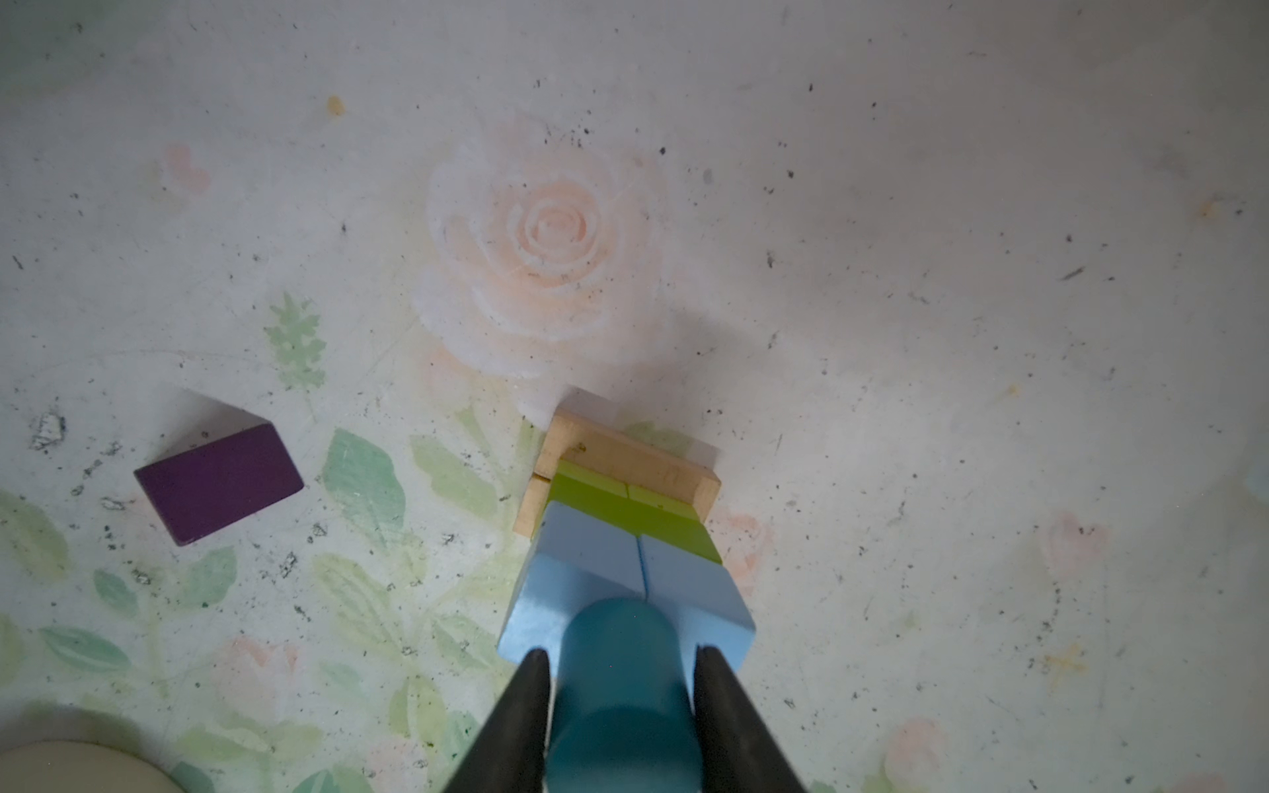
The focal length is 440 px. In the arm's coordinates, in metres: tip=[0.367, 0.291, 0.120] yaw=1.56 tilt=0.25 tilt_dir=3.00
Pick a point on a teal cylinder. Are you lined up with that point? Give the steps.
Teal cylinder: pixel (623, 728)
Where the gripper would land: (616, 675)
Error right in the image ≈ 0.000 m
Error up in the image ≈ 0.004 m
Image right, in the arm's axes = (cos(yaw), sin(yaw)) = (cos(1.56), sin(1.56)) = (0.011, 1.000)
Image up, in the arm's axes = (-sin(yaw), cos(yaw)) = (-1.000, 0.011)
Move = error right × image right + error up × image up = 0.000 × (0.011, 1.000) + 0.004 × (-1.000, 0.011) = (-0.004, 0.000) m
New position = tip + move = (0.367, 0.291) + (-0.004, 0.000) = (0.363, 0.291) m
Length of the move = √((-0.004)² + 0.000²) = 0.004 m
Lined up (within 0.02 m)? 0.004 < 0.02, so yes
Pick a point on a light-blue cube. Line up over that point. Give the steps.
Light-blue cube: pixel (583, 568)
Where the gripper would land: (616, 675)
Error right in the image ≈ -0.007 m
Error up in the image ≈ 0.014 m
Image right, in the arm's axes = (cos(yaw), sin(yaw)) = (cos(1.56), sin(1.56)) = (0.011, 1.000)
Image up, in the arm's axes = (-sin(yaw), cos(yaw)) = (-1.000, 0.011)
Move = error right × image right + error up × image up = -0.007 × (0.011, 1.000) + 0.014 × (-1.000, 0.011) = (-0.014, -0.007) m
New position = tip + move = (0.367, 0.291) + (-0.014, -0.007) = (0.353, 0.284) m
Length of the move = √((-0.014)² + (-0.007)²) = 0.016 m
Lined up before moving (within 0.02 m)? 0.016 < 0.02, so yes
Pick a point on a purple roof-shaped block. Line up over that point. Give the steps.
Purple roof-shaped block: pixel (222, 480)
Where the gripper would land: (616, 675)
Error right in the image ≈ -0.148 m
Error up in the image ≈ 0.011 m
Image right, in the arm's axes = (cos(yaw), sin(yaw)) = (cos(1.56), sin(1.56)) = (0.011, 1.000)
Image up, in the arm's axes = (-sin(yaw), cos(yaw)) = (-1.000, 0.011)
Move = error right × image right + error up × image up = -0.148 × (0.011, 1.000) + 0.011 × (-1.000, 0.011) = (-0.013, -0.148) m
New position = tip + move = (0.367, 0.291) + (-0.013, -0.148) = (0.354, 0.143) m
Length of the move = √((-0.013)² + (-0.148)²) = 0.149 m
Lined up before moving (within 0.02 m)? 0.149 ≥ 0.02, so no
